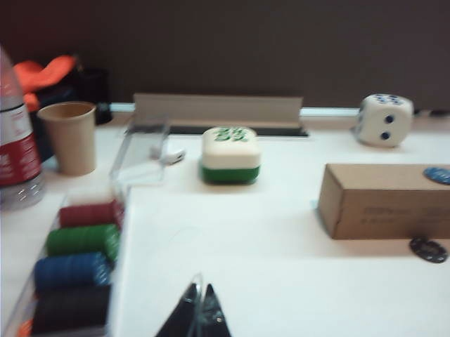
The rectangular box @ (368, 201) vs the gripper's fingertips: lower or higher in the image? Higher.
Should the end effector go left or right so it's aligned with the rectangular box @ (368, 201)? Right.
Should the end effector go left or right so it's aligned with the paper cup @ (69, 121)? Left.
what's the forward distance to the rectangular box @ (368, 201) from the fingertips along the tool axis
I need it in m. 0.229 m.
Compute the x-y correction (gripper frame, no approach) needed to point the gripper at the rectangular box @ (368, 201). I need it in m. 0.158 m to the right; 0.124 m down.
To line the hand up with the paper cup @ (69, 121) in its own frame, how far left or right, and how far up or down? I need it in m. 0.217 m to the left; 0.077 m down.
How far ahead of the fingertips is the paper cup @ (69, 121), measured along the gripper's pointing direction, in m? 0.353 m.
